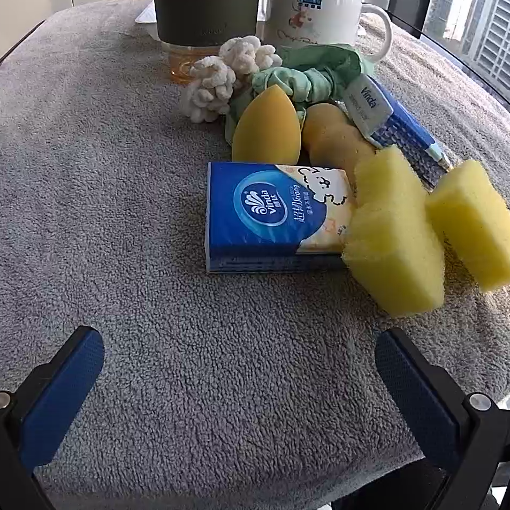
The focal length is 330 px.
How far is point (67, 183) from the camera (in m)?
0.206
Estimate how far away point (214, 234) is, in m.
0.152
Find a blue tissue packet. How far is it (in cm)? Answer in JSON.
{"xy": [271, 217], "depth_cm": 15.6}
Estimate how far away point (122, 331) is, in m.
0.147
